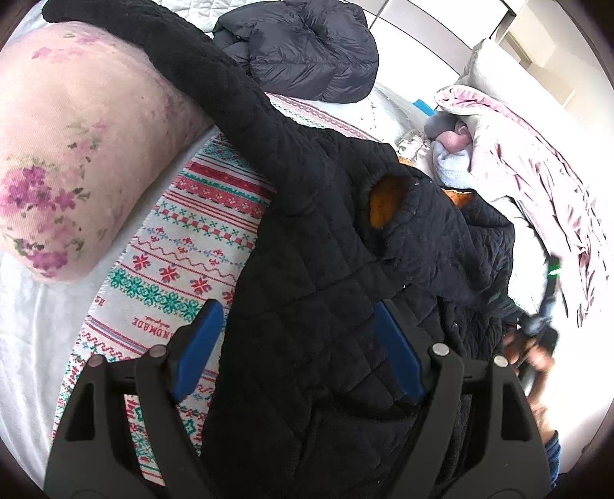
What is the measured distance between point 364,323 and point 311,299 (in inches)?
2.14

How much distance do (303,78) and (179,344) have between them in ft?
1.53

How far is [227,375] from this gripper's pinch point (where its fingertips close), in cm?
7.2

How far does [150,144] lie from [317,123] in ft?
1.09

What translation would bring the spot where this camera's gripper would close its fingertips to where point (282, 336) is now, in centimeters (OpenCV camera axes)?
(-1.3, 3.0, 3.2)

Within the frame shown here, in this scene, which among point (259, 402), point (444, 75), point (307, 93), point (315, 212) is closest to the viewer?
point (259, 402)

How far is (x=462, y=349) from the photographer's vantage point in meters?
0.22

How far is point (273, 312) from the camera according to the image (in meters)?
0.17

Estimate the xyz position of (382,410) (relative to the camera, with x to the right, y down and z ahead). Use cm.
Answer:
(6.9, 13.8, 15.4)

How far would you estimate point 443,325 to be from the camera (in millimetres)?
236

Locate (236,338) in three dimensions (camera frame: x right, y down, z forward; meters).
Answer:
(-0.044, 0.064, 0.153)

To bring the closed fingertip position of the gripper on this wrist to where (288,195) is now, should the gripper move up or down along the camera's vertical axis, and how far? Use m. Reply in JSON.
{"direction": "up", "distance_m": 0.081}

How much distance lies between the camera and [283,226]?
206 mm

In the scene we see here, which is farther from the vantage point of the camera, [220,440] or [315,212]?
[315,212]

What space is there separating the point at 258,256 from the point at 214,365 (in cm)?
9.4

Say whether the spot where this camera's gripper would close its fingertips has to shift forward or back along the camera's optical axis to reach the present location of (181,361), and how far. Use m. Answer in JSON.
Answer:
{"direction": "back", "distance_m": 0.064}

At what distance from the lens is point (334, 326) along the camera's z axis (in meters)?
0.18

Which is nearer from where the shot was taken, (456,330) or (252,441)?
(252,441)

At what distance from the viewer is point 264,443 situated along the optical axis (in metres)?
0.11

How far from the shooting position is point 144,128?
0.12 m

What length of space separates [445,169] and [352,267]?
1.183 ft

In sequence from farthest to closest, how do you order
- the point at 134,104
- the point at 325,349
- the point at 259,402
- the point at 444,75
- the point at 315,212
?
the point at 444,75, the point at 315,212, the point at 325,349, the point at 259,402, the point at 134,104

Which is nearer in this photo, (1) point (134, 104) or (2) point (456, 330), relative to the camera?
(1) point (134, 104)

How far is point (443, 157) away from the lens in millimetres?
405

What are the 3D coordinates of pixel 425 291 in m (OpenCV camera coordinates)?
(0.149, 0.052, 0.248)

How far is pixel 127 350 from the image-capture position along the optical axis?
4.87 inches
